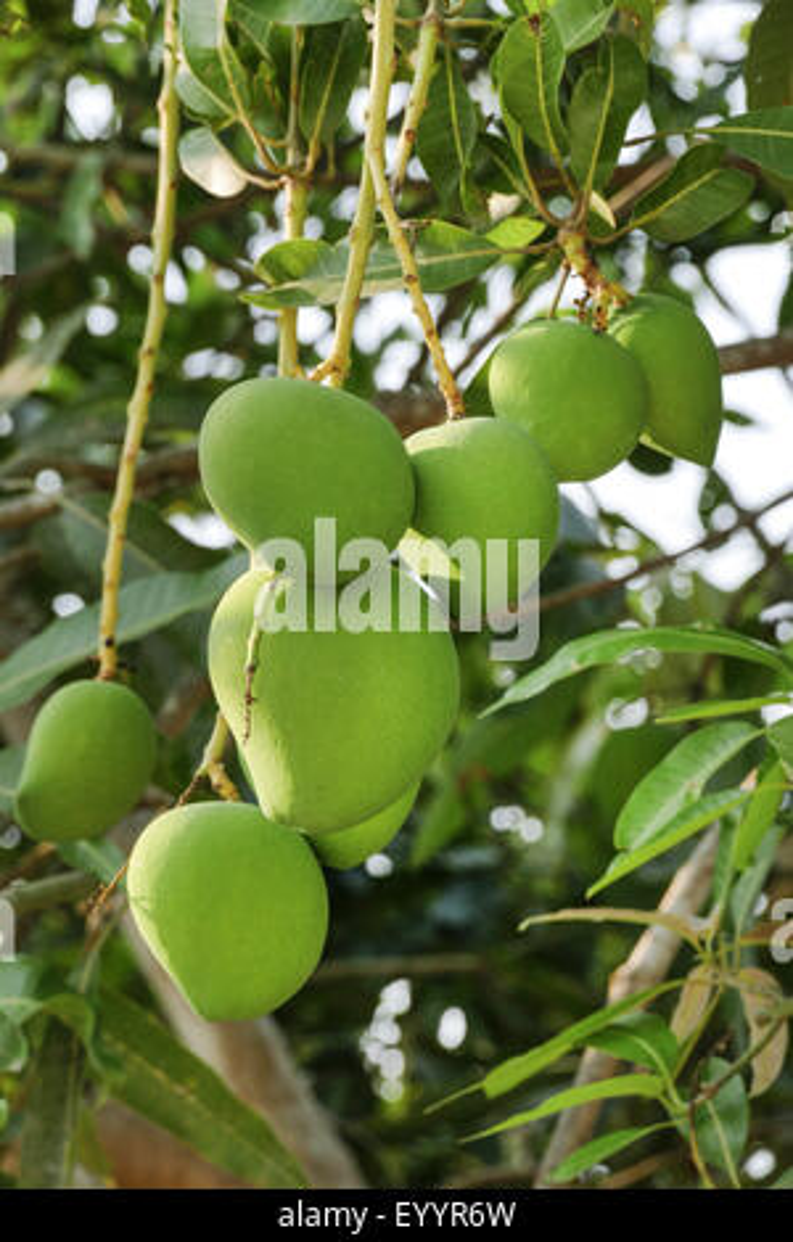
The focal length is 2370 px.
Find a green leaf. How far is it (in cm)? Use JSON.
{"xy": [381, 268], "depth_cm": 92.6}
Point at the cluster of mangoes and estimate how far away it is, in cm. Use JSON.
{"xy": [337, 677], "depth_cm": 77.3}
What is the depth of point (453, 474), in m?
0.81
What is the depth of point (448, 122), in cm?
100.3
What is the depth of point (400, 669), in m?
0.78
